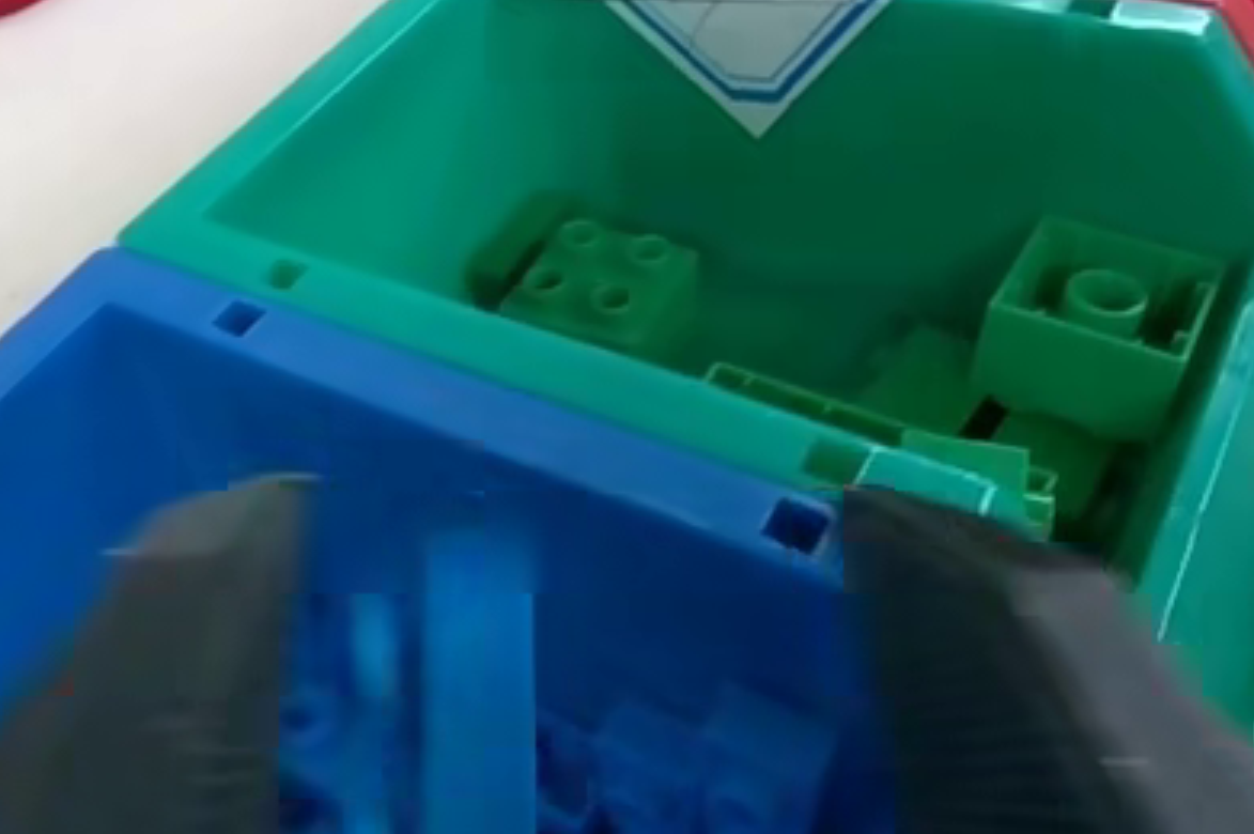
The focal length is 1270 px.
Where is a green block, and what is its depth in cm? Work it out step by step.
Position in the image: (1095, 325)
Edges: (996, 296), (1187, 360)
Size in pixels = √((1187 − 996)² + (360 − 296)²) = 201 px
Actual size ≈ 3.1 cm
Distance from the camera = focal length × actual size ÷ size in pixels = 1270 × 3.1 ÷ 201 = 19.6 cm
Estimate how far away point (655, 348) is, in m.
0.242
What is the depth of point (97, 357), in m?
0.190
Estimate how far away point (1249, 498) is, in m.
0.178
